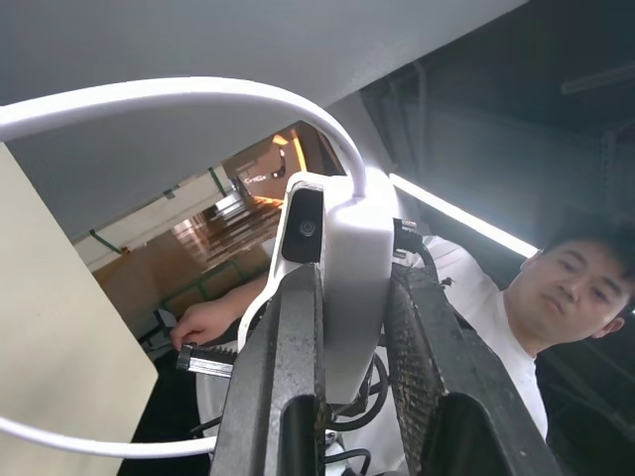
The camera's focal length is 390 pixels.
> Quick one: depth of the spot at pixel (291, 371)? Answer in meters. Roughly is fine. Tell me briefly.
About 0.06 m.
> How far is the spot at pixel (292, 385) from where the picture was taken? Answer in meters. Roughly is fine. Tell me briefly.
Around 0.06 m.
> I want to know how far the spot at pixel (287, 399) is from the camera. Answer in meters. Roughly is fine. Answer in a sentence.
It's 0.06 m away.
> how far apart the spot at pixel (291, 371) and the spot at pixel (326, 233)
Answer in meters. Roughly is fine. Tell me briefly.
About 0.03 m apart.
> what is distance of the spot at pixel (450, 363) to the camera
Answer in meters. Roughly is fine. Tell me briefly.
Close to 0.06 m.
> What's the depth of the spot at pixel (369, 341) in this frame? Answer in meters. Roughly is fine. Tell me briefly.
Around 0.10 m.
